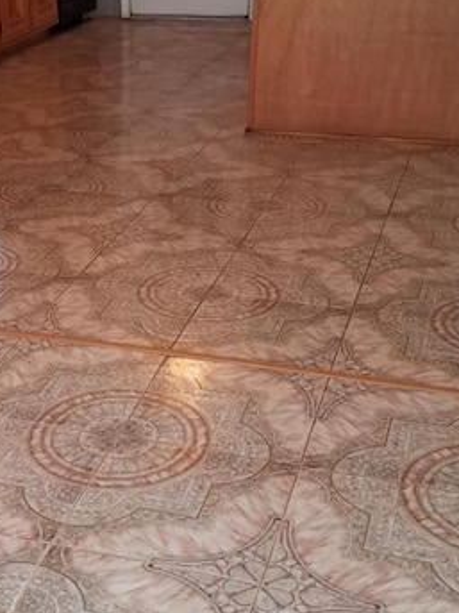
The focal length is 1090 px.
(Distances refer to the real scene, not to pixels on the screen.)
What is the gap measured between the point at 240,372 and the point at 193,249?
31.3 inches

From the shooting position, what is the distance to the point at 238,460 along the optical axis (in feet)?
7.49

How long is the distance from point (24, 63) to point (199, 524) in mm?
4285

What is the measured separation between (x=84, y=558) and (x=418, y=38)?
292 cm

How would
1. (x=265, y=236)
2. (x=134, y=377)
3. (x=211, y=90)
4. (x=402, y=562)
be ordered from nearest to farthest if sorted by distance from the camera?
(x=402, y=562) → (x=134, y=377) → (x=265, y=236) → (x=211, y=90)

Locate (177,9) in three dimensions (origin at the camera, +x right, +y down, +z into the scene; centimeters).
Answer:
(-33, -192, 691)

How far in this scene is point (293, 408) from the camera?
97.3 inches

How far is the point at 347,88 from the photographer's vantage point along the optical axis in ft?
14.4

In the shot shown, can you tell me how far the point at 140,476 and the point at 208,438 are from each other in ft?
0.65

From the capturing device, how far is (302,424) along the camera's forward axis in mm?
2413

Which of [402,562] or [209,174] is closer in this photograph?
[402,562]

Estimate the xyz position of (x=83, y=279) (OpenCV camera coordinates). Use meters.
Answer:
(-0.42, -0.08, 3.11)

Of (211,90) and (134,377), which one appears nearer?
(134,377)

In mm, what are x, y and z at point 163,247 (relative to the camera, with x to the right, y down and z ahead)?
(-204, -182, 3340)

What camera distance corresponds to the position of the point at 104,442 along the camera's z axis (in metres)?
2.33

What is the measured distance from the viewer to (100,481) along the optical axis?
2193mm

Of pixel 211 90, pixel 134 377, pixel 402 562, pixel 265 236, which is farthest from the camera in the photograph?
pixel 211 90

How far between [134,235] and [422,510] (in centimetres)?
158

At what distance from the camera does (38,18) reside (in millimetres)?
6221

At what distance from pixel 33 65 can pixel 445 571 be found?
175 inches

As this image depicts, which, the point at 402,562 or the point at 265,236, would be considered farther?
the point at 265,236

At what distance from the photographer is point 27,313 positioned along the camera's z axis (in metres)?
2.90

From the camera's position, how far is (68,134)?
4.53 metres
